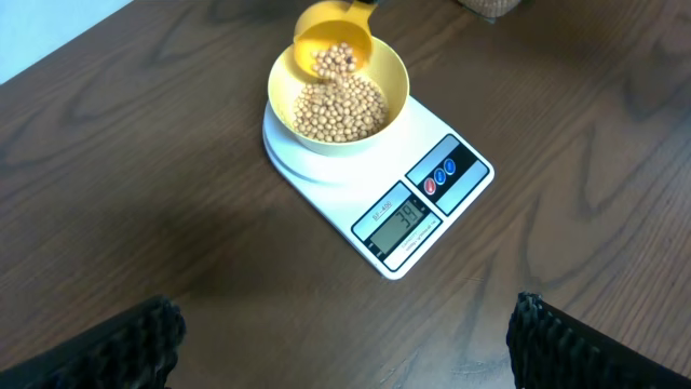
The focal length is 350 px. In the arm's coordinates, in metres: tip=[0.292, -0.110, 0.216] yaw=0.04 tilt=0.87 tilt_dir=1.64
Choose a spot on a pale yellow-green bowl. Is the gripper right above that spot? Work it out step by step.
Pale yellow-green bowl: pixel (384, 70)
Going straight down, the gripper lands at: (352, 338)
Error right in the picture ≈ 0.028 m
Error up in the picture ≈ 0.224 m
Picture right, in the arm's axes = (cos(yaw), sin(yaw)) = (cos(0.04), sin(0.04)) = (0.999, 0.040)
Picture up, in the arm's axes = (-sin(yaw), cos(yaw)) = (-0.040, 0.999)
Move = error right × picture right + error up × picture up = 0.028 × (0.999, 0.040) + 0.224 × (-0.040, 0.999) = (0.019, 0.225) m
Goal = tip + move = (0.292, -0.110) + (0.019, 0.225) = (0.311, 0.115) m
Distance to move = √(0.019² + 0.225²) = 0.226 m
Lined up (within 0.02 m)? 0.226 ≥ 0.02, so no
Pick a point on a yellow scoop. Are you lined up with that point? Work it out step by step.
Yellow scoop: pixel (332, 22)
Going straight down, the gripper lands at: (352, 338)
Error right in the picture ≈ -0.016 m
Error up in the picture ≈ 0.218 m
Picture right, in the arm's axes = (cos(yaw), sin(yaw)) = (cos(0.04), sin(0.04)) = (0.999, 0.040)
Picture up, in the arm's axes = (-sin(yaw), cos(yaw)) = (-0.040, 0.999)
Move = error right × picture right + error up × picture up = -0.016 × (0.999, 0.040) + 0.218 × (-0.040, 0.999) = (-0.025, 0.217) m
Goal = tip + move = (0.292, -0.110) + (-0.025, 0.217) = (0.267, 0.107) m
Distance to move = √((-0.025)² + 0.217²) = 0.218 m
Lined up (within 0.02 m)? 0.218 ≥ 0.02, so no
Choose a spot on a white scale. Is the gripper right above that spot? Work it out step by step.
White scale: pixel (392, 193)
Going straight down, the gripper lands at: (352, 338)
Error right in the picture ≈ 0.036 m
Error up in the picture ≈ 0.124 m
Picture right, in the arm's axes = (cos(yaw), sin(yaw)) = (cos(0.04), sin(0.04)) = (0.999, 0.040)
Picture up, in the arm's axes = (-sin(yaw), cos(yaw)) = (-0.040, 0.999)
Move = error right × picture right + error up × picture up = 0.036 × (0.999, 0.040) + 0.124 × (-0.040, 0.999) = (0.031, 0.125) m
Goal = tip + move = (0.292, -0.110) + (0.031, 0.125) = (0.323, 0.015) m
Distance to move = √(0.031² + 0.125²) = 0.129 m
Lined up (within 0.02 m)? 0.129 ≥ 0.02, so no
